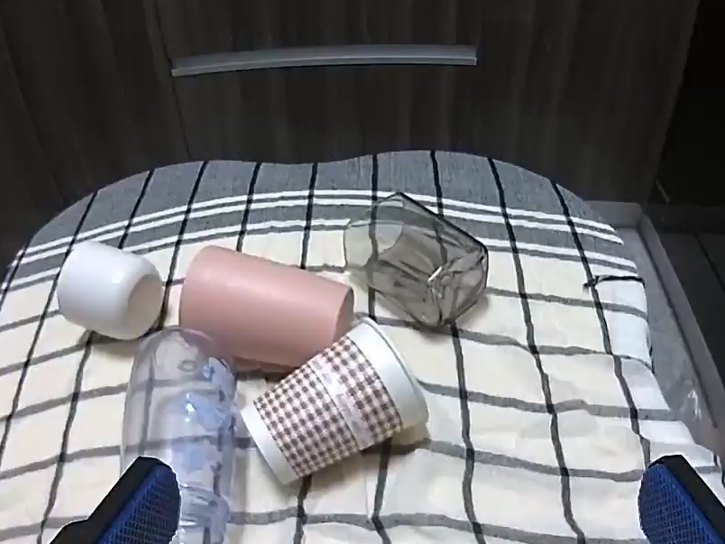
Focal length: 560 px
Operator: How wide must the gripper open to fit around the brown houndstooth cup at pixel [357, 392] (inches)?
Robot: 2.3in
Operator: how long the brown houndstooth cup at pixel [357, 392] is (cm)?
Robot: 9.3cm
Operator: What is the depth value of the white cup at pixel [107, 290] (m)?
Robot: 0.357m
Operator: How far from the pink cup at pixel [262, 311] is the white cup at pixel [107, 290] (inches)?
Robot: 4.9in
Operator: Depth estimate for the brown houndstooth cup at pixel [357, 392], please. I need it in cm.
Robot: 29.8cm
